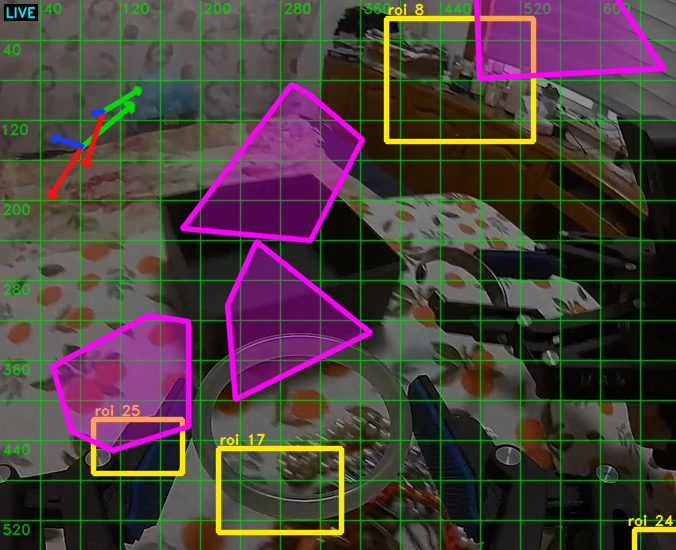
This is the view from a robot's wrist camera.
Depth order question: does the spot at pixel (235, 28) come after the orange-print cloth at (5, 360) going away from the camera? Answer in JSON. {"value": true}
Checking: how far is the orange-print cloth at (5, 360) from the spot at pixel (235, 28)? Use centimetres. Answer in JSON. {"value_cm": 205}
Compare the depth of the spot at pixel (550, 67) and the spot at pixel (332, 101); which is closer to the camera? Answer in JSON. {"value": "spot at pixel (550, 67)"}
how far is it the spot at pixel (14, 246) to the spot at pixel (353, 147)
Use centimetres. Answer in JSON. {"value_cm": 116}
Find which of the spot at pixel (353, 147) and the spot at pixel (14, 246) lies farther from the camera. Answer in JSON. {"value": "spot at pixel (353, 147)"}
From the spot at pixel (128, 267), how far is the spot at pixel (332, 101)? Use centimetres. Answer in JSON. {"value_cm": 213}
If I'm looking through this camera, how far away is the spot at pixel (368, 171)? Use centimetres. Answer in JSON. {"value_cm": 119}
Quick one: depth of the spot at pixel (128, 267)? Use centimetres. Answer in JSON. {"value_cm": 26}
